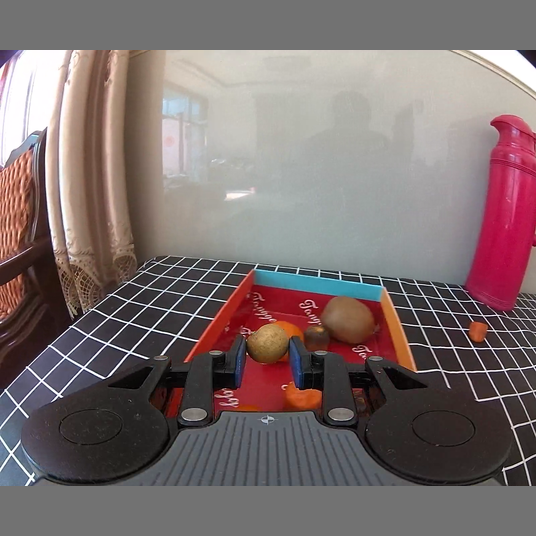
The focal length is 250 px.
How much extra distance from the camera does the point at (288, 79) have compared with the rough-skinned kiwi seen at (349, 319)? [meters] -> 0.111
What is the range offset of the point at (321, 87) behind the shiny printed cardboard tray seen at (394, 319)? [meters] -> 0.137
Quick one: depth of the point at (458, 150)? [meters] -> 0.347
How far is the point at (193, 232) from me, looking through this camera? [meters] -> 0.545
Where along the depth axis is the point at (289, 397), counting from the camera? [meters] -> 0.184
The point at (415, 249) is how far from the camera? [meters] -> 0.456
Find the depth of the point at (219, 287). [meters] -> 0.399
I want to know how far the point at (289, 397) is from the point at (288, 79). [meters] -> 0.521
